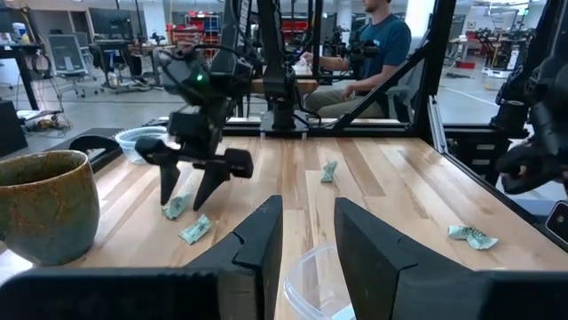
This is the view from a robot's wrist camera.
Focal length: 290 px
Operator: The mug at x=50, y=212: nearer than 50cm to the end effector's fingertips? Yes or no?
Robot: yes
